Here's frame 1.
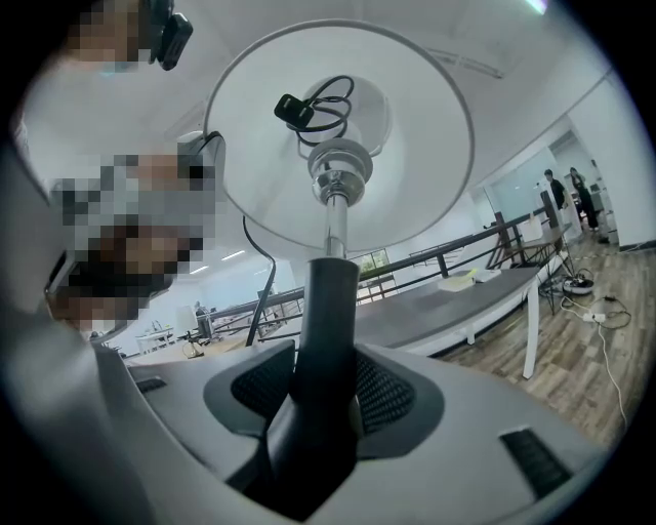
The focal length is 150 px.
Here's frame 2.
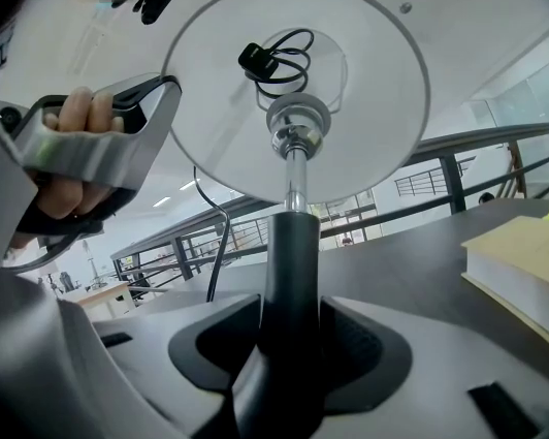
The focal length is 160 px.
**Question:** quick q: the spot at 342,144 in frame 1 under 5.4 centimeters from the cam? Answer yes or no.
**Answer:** no

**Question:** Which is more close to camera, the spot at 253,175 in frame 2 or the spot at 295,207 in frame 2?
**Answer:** The nearer one is the spot at 295,207 in frame 2.

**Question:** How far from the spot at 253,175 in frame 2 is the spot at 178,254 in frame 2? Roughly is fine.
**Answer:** approx 97 centimeters

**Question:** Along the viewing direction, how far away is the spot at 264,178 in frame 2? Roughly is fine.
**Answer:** Around 17 centimeters.

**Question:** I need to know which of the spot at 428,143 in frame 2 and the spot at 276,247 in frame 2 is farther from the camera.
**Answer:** the spot at 428,143 in frame 2

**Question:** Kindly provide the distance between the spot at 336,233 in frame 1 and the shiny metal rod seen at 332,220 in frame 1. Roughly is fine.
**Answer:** Roughly 1 centimeter.

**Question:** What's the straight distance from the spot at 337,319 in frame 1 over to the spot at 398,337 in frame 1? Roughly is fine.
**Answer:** I'd say 64 centimeters.

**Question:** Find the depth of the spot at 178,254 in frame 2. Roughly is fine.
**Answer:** Close to 90 centimeters.

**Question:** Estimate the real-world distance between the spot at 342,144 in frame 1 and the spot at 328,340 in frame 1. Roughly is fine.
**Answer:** Roughly 16 centimeters.

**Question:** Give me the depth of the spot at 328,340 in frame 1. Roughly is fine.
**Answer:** Looks like 9 centimeters.

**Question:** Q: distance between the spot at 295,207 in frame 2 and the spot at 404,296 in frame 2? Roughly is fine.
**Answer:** Around 21 centimeters.

